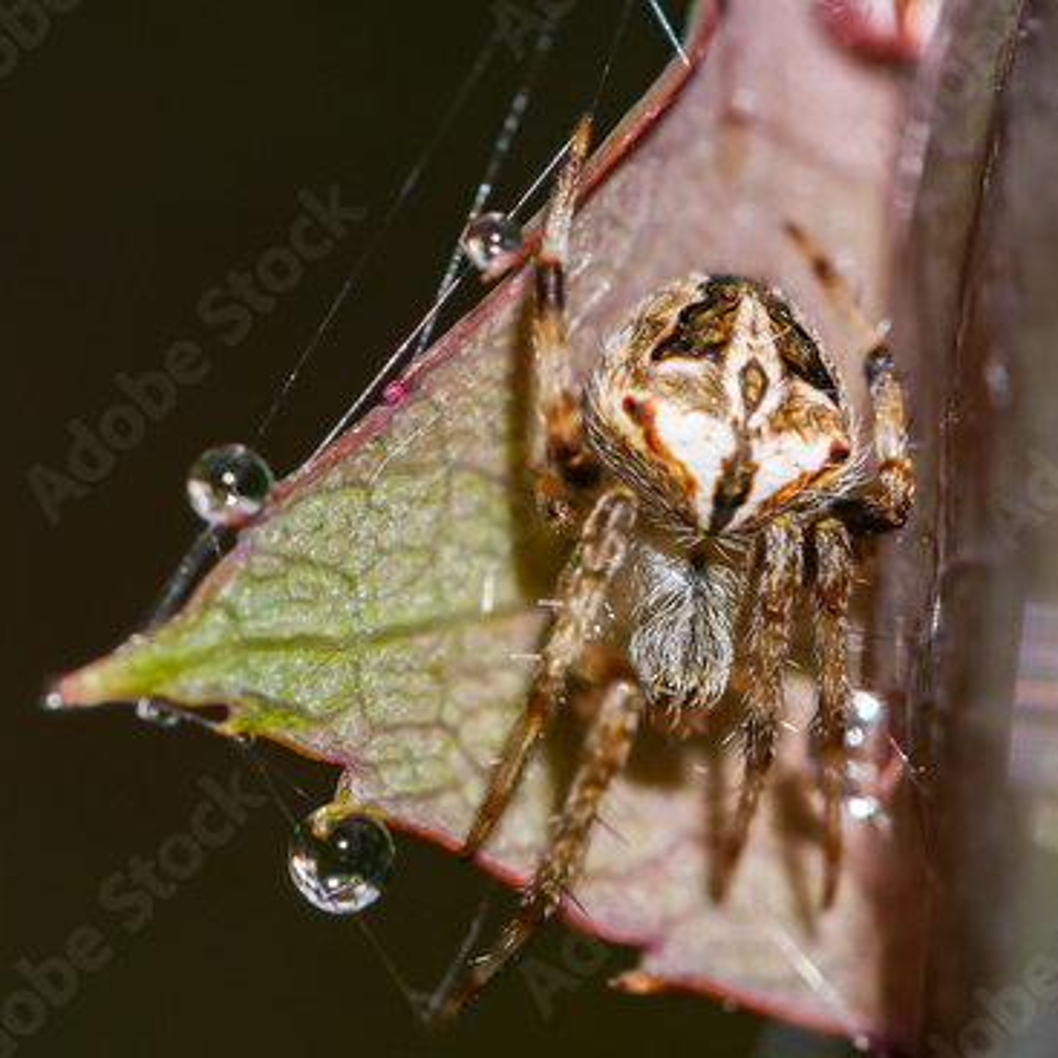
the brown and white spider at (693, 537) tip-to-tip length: 0.7 in.
